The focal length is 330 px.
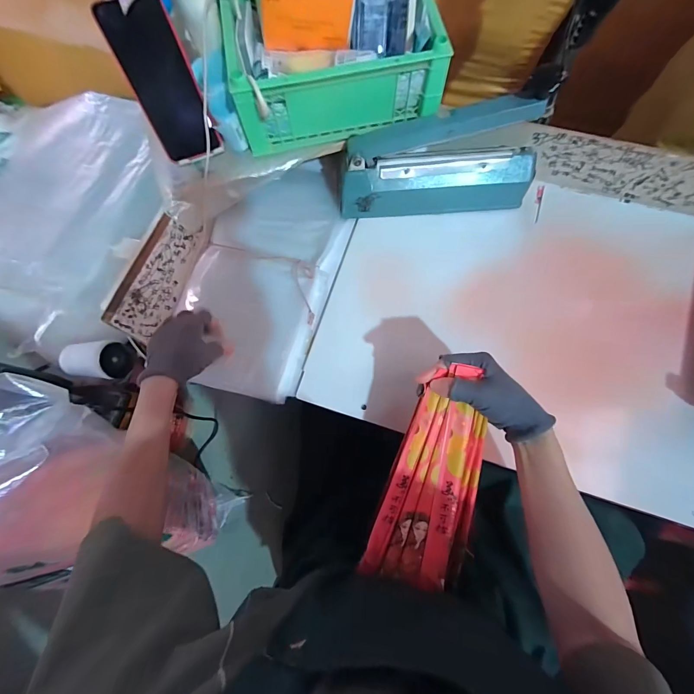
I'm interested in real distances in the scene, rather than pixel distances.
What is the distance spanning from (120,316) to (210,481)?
611 mm

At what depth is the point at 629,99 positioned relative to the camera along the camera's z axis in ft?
2.355

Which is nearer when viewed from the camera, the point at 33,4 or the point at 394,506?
the point at 394,506

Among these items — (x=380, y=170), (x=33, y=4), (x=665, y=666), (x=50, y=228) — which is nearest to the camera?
(x=380, y=170)

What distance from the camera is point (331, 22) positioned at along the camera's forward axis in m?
0.448

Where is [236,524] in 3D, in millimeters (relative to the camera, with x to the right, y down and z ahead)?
(-297, 477, 894)

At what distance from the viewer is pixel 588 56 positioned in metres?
0.742

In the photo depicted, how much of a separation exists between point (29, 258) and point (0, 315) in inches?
5.59

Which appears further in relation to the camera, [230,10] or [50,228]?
[50,228]

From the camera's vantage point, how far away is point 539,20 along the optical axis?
0.698 metres

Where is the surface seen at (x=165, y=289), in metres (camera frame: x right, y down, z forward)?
(-0.285, -0.090, 0.520)

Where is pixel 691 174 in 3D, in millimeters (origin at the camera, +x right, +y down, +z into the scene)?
(523, -262, 505)

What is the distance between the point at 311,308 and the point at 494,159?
1.184 ft

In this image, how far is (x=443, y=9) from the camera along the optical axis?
706 mm

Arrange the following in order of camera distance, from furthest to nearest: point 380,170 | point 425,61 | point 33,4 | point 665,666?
point 33,4
point 665,666
point 380,170
point 425,61

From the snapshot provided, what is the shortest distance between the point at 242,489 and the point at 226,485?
0.047 m

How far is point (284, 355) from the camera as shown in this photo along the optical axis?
0.511 meters

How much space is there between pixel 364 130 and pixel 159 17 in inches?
10.75

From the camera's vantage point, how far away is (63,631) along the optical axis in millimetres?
220

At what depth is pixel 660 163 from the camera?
1.642ft

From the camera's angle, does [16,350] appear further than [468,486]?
Yes

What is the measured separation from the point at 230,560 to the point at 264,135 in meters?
0.908

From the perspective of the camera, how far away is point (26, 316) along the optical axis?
0.670 m
